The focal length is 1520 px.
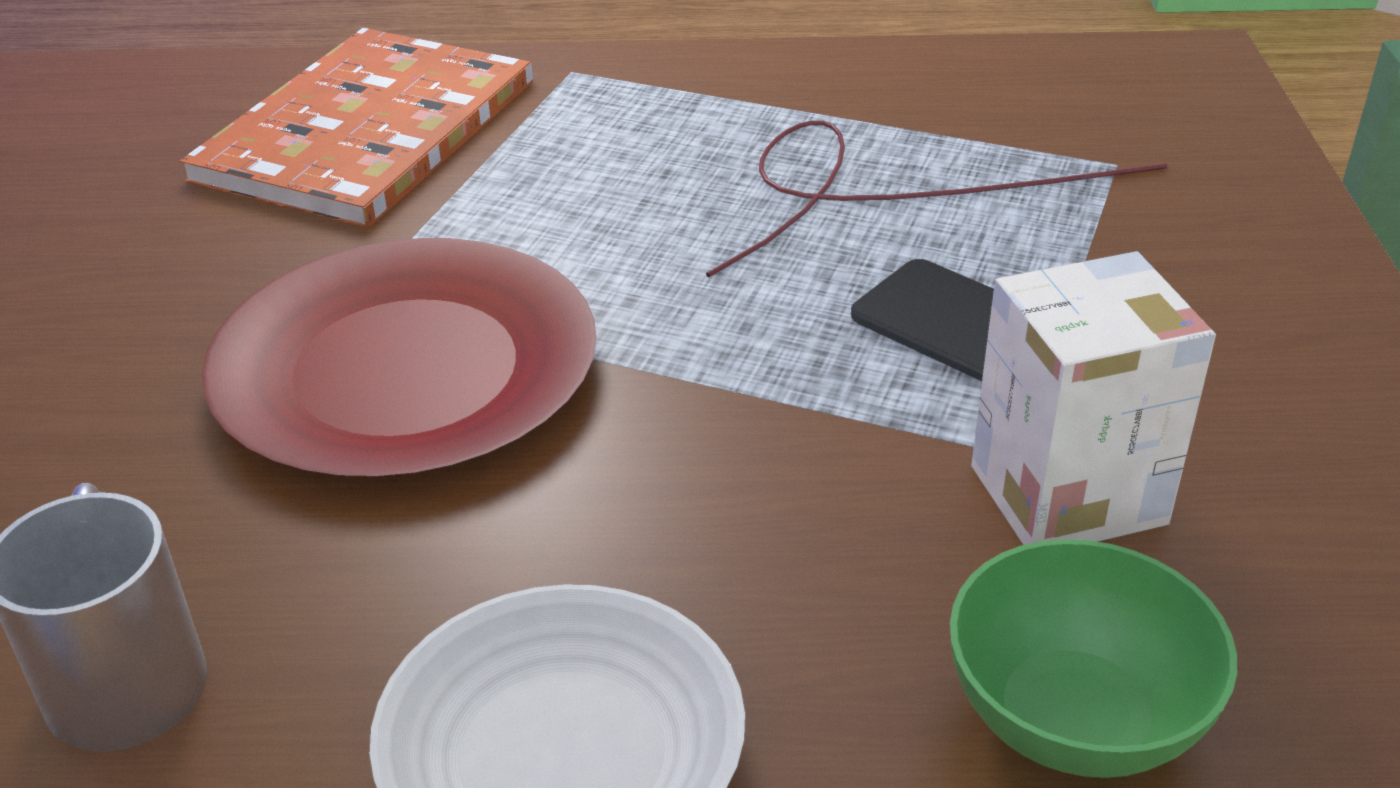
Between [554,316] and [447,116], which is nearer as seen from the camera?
[554,316]

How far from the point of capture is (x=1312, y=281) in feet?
3.052

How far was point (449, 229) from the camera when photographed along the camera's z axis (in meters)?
0.991

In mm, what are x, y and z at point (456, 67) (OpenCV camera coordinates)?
(-181, -243, 1133)

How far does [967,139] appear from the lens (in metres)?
1.070

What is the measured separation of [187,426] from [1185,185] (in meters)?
0.652

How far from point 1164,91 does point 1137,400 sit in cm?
49.3

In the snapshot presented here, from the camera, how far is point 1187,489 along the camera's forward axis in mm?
788

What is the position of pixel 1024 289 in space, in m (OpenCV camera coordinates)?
(0.153, -0.049, 0.720)

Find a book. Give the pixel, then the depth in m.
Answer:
(359, 126), 1.066 m

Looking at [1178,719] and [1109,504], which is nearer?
[1178,719]

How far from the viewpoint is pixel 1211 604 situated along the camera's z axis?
66.0 cm

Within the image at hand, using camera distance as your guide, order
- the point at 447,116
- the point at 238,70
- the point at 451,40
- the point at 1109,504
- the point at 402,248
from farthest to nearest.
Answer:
the point at 451,40, the point at 238,70, the point at 447,116, the point at 402,248, the point at 1109,504

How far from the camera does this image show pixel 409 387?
85.8cm

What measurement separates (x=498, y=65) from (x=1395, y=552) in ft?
2.305

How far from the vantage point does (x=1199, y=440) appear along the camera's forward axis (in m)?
0.818

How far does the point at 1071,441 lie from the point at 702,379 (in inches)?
9.24

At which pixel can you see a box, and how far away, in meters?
(1088, 398), 0.693 meters

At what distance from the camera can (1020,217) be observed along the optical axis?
991mm
